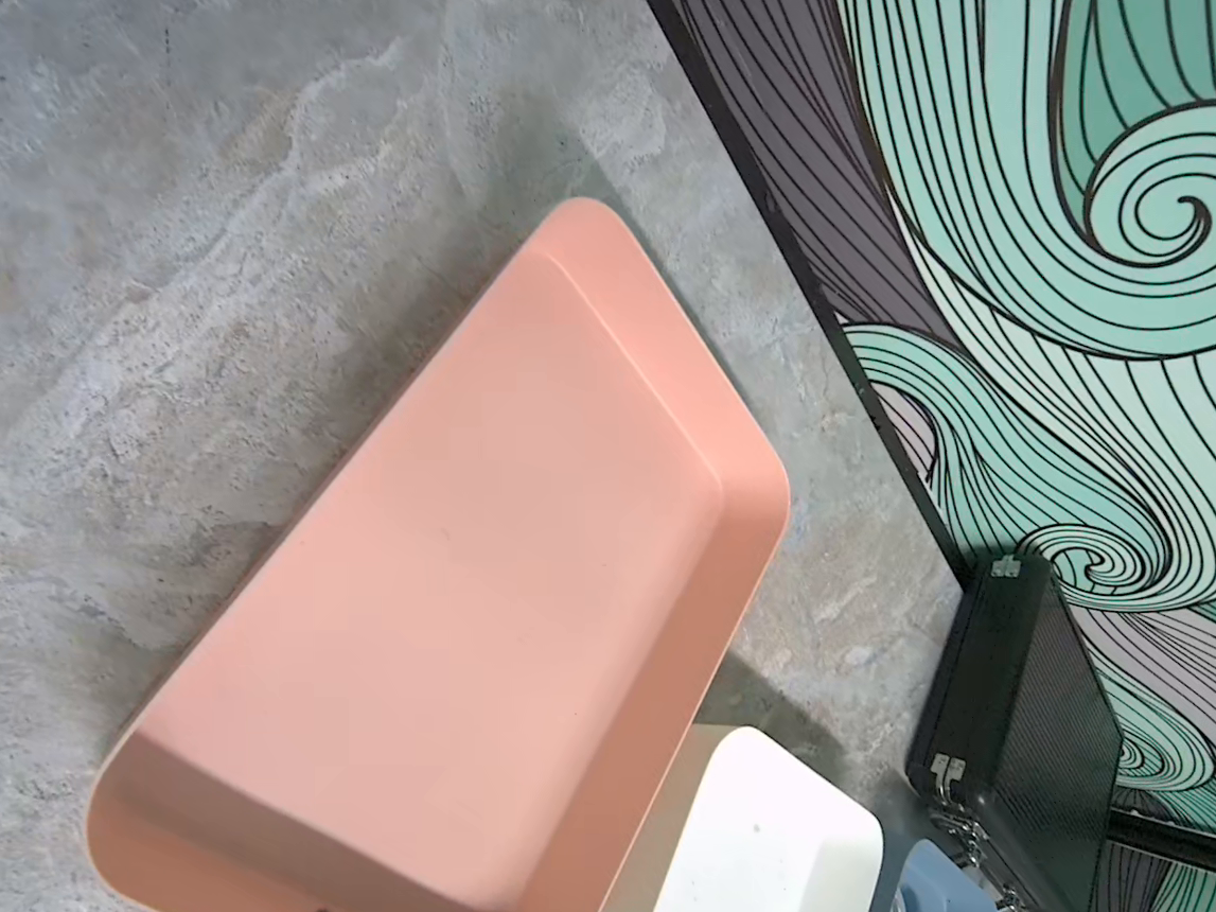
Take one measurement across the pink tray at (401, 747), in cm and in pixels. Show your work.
True span ~ 18.3 cm
Opposite edges: (299, 519), (695, 711)
Span in the image = sqrt((695 - 299)**2 + (711 - 519)**2) = 440 px
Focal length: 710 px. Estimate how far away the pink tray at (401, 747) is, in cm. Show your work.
Distance = focal length * true span / span in the image = 710 * 18.3 / 440 = 29.5 cm
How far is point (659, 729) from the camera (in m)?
0.332
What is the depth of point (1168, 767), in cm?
77.7
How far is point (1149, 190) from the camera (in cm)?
36.1
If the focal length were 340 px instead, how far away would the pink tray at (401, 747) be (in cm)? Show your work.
Distance = focal length * true span / span in the image = 340 * 18.3 / 440 = 14.1 cm
